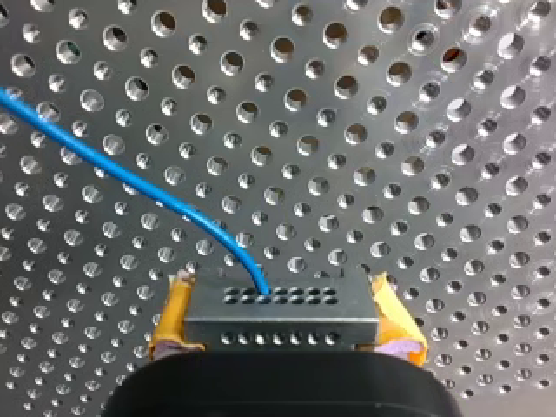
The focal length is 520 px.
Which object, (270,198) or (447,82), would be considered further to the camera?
(270,198)

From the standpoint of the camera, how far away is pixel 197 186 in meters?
0.232

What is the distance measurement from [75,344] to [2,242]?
73mm

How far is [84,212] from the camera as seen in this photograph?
0.809ft

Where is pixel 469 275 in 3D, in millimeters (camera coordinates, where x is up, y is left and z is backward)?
(-32, -91, -250)

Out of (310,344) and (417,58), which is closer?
(310,344)

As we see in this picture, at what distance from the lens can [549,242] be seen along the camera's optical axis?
0.238 metres

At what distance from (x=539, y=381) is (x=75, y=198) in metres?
0.260

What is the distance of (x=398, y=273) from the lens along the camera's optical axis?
0.252 m

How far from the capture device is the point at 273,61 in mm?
201

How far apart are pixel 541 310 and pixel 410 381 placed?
209 millimetres

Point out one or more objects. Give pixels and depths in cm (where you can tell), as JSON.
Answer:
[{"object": "blue cable", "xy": [115, 169]}, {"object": "connector", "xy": [282, 301], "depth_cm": 10.7}]

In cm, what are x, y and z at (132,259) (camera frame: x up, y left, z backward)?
(-2.6, 7.2, -26.0)

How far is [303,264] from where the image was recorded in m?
0.255

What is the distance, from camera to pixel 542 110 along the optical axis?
0.208 m

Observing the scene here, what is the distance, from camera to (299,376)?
8.1 centimetres

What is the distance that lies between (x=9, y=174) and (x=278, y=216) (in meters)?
0.122
